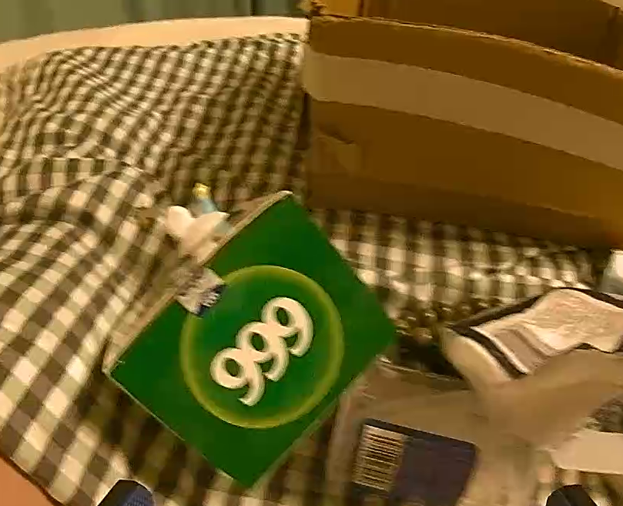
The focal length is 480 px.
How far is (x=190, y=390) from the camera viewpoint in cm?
17.0

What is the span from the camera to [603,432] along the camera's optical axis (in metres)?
0.213

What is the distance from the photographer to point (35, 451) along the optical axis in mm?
158

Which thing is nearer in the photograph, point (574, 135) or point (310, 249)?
point (310, 249)

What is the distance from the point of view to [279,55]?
1.633 ft

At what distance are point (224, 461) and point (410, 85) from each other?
21.3cm

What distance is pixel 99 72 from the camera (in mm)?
432

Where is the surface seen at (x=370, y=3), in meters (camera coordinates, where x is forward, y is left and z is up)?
(0.414, -0.050, 0.247)

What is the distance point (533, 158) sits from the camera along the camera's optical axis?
0.267m

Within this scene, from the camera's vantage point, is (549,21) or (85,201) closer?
(85,201)

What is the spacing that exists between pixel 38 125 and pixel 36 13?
859 mm

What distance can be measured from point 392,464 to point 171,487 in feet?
0.344

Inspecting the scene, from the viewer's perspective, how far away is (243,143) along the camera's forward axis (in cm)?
39.5

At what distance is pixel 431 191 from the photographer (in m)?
0.305

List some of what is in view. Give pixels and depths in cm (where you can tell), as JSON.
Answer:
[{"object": "checked cloth", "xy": [75, 256], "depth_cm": 24.2}, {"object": "open cardboard box", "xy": [506, 133], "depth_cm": 25.9}, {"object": "crumpled printed packet", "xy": [567, 326]}]

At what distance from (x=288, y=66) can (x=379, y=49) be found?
0.273m

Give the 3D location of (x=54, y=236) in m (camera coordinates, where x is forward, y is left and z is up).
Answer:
(0.247, 0.149, 0.016)

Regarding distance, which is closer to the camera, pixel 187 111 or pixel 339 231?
pixel 339 231
